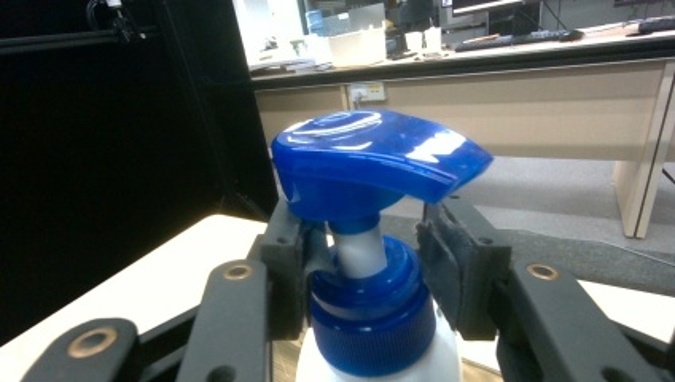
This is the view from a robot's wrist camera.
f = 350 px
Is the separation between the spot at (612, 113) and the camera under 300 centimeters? Yes
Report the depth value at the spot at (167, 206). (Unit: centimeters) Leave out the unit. 140.8
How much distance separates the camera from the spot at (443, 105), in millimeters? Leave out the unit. 1408
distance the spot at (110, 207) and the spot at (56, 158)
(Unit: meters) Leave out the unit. 0.232
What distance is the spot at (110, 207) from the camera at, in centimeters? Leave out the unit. 123.3
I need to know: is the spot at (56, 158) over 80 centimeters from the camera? Yes
